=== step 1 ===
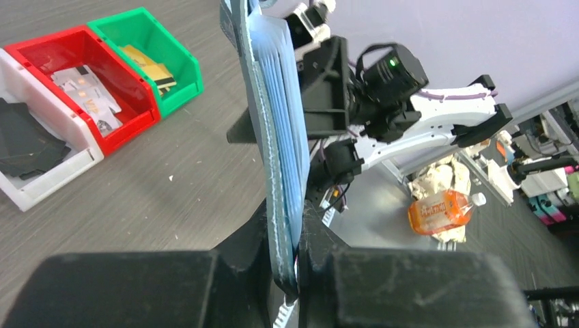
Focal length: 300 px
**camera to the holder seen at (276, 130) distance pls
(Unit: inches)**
3.6 inches or so.

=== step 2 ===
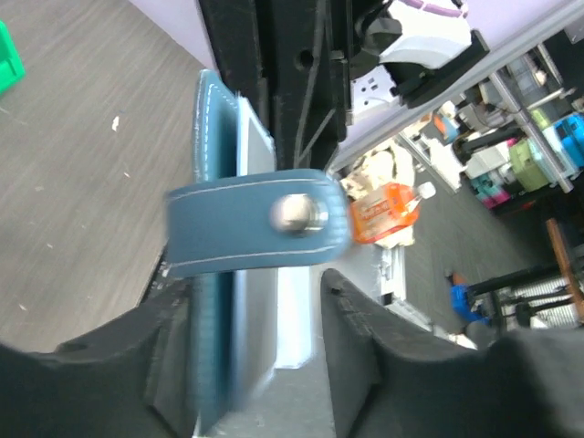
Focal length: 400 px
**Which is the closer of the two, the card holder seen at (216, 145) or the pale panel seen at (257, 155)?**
Going with the card holder.

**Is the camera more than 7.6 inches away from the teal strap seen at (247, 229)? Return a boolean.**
False

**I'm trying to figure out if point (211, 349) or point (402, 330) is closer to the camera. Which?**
Point (402, 330) is nearer.

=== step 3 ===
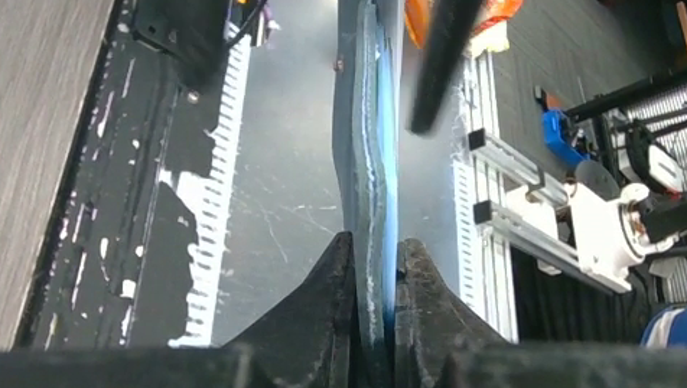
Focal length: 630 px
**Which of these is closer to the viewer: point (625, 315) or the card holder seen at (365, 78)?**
It looks like the card holder seen at (365, 78) is nearer.

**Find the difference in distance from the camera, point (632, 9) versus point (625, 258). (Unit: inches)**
Something like 183.2 inches.

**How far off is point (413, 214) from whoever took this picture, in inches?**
That's 28.8 inches.

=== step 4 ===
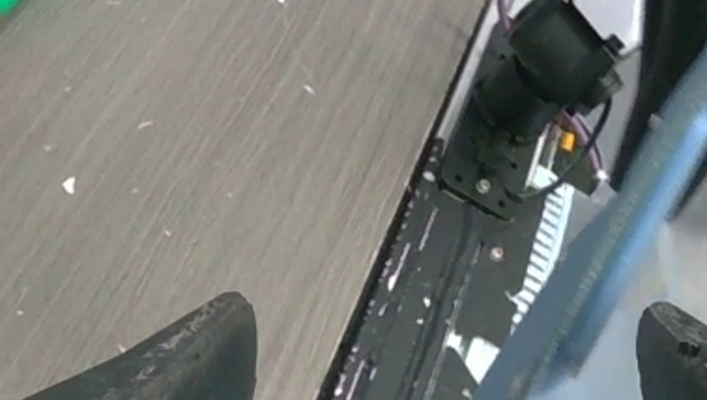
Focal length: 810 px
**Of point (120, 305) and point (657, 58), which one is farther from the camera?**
Point (120, 305), it's more distant.

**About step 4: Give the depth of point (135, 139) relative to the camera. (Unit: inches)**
About 21.2 inches.

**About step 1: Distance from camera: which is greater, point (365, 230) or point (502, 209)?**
I'd go with point (502, 209).

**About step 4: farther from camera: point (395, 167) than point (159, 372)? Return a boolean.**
True

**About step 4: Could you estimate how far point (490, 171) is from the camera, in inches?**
Approximately 24.8 inches.

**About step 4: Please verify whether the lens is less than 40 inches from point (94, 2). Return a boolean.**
True

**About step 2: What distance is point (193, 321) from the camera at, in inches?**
Around 4.3 inches.

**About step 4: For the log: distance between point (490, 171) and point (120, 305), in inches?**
My estimate is 11.6 inches.

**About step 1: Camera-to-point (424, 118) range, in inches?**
17.4 inches, roughly.

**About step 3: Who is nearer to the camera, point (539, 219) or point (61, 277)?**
Going with point (61, 277).

